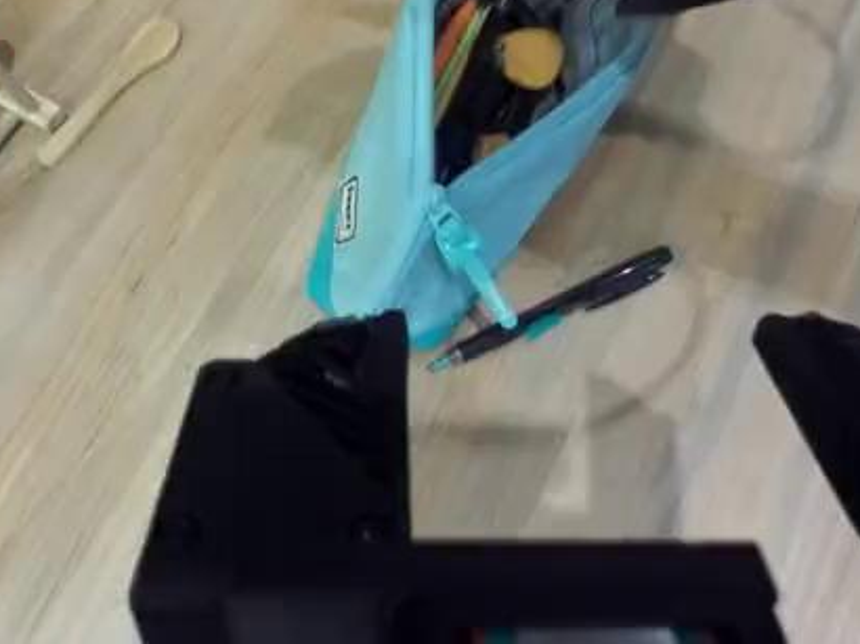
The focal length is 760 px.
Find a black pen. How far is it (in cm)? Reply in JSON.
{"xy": [638, 273], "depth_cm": 40.8}
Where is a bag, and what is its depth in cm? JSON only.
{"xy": [420, 235], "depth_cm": 32.4}
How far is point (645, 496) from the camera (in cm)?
38.4
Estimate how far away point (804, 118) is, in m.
0.446
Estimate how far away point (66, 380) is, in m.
0.395
